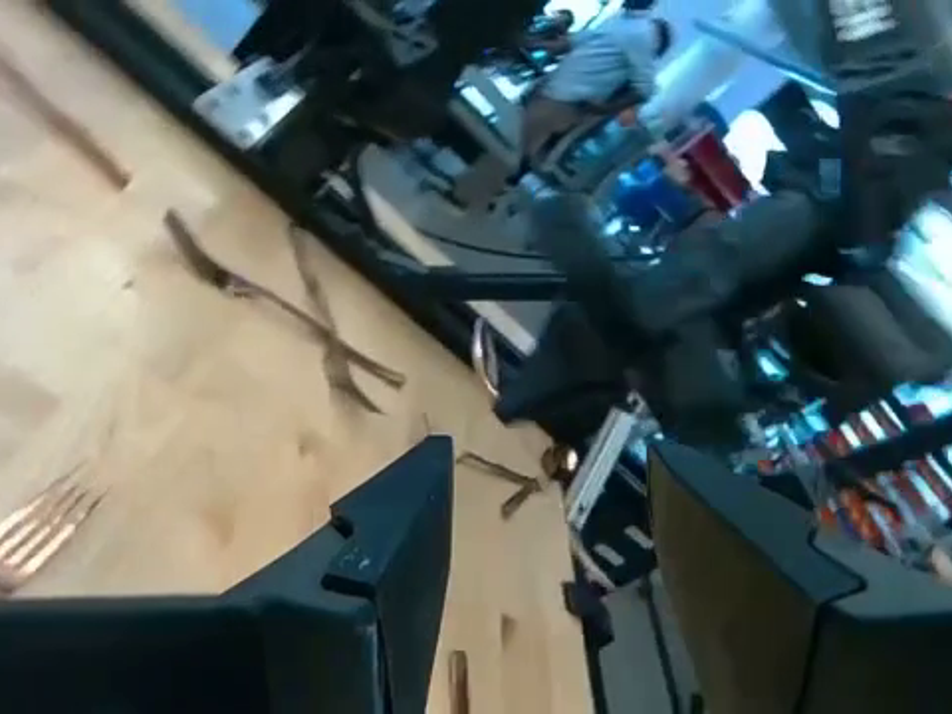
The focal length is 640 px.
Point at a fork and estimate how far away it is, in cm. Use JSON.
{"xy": [26, 538], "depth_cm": 23.4}
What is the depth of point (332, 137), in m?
0.51
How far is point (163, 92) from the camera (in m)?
0.47
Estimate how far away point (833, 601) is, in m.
0.06
